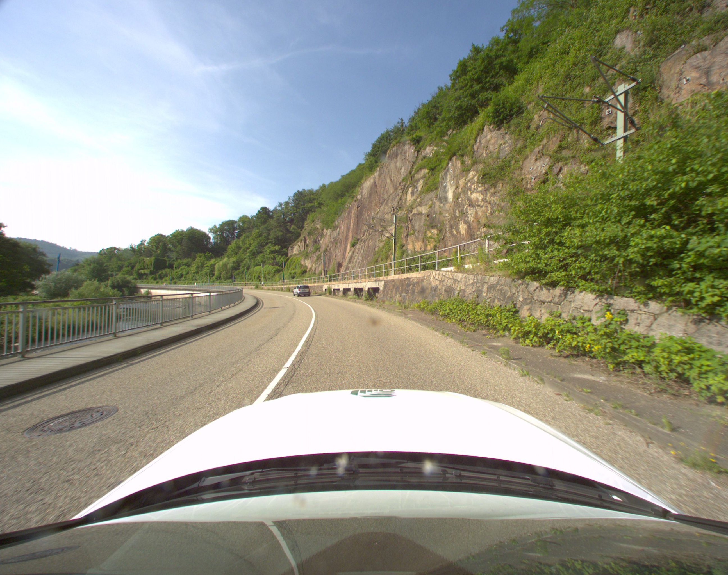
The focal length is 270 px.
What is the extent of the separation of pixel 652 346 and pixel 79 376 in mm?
10052

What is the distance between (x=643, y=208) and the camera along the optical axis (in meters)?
4.06

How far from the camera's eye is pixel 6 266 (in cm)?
4133

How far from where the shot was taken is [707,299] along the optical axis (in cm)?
359

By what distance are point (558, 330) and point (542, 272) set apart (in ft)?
4.64

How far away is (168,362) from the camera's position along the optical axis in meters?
6.34

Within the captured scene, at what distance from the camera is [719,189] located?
3008 mm

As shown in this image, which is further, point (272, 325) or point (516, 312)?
point (272, 325)

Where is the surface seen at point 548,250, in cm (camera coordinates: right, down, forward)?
(400, -77, 608)

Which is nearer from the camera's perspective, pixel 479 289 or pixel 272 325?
pixel 479 289

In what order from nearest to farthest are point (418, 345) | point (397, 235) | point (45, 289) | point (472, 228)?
1. point (418, 345)
2. point (472, 228)
3. point (397, 235)
4. point (45, 289)

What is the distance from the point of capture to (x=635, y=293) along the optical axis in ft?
14.9

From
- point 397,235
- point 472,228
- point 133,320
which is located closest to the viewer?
point 133,320

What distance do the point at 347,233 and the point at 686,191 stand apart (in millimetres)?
57540

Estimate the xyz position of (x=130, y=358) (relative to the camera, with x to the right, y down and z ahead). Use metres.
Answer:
(-6.02, 1.82, 6.88)

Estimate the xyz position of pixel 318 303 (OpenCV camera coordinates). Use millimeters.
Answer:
(-4668, 1601, 25018)

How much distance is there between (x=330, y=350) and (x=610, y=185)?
6086 millimetres

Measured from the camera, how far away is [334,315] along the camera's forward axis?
49.5 ft

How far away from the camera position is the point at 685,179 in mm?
3301

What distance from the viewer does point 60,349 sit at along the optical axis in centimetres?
681

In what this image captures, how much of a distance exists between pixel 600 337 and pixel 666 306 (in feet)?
3.18

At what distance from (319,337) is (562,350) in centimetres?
640
